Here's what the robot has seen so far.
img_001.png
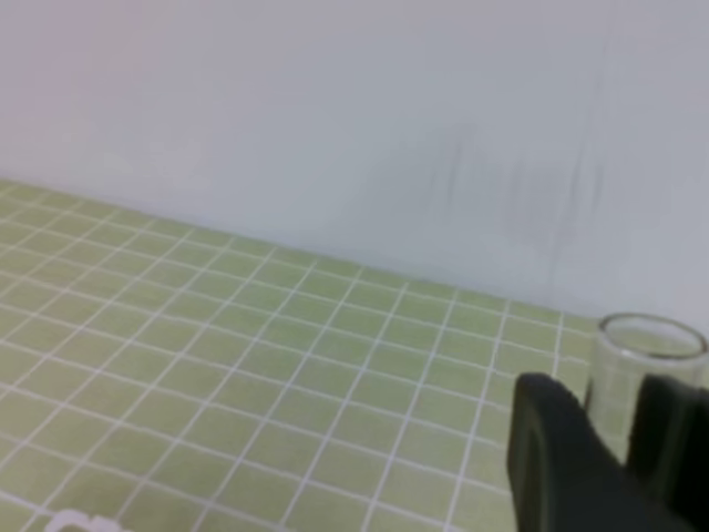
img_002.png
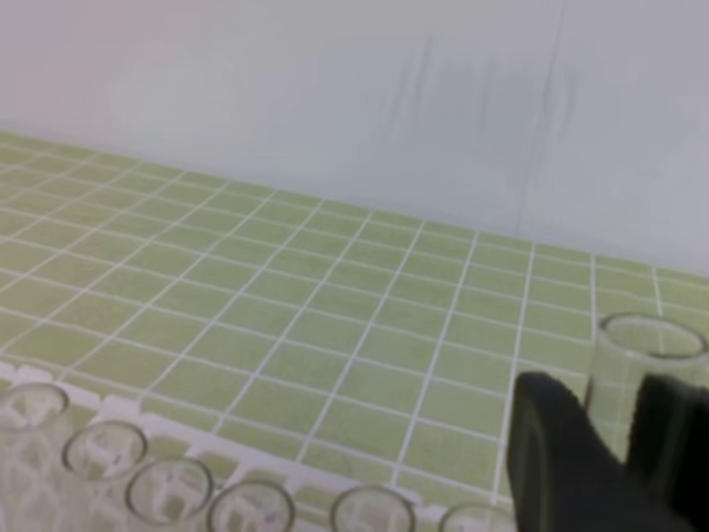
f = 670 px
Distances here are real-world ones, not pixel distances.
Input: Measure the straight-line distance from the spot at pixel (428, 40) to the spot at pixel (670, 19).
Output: 6.9 in
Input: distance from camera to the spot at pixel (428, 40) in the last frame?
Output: 21.4 in
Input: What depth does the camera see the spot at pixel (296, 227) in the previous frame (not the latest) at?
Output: 27.0 in
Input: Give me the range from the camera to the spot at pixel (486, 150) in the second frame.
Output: 22.5 in
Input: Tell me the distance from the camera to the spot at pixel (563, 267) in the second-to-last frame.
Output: 24.0 in
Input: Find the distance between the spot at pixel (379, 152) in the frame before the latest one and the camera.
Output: 23.9 in
